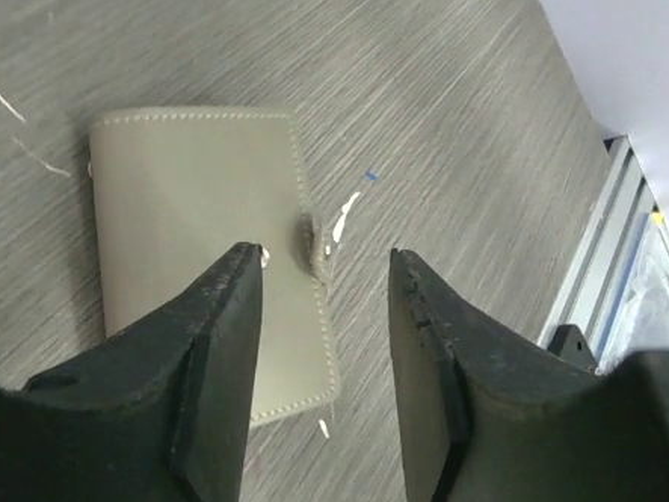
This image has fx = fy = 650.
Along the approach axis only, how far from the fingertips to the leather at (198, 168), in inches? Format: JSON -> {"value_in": 2.2}
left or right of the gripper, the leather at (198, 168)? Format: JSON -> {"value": "left"}
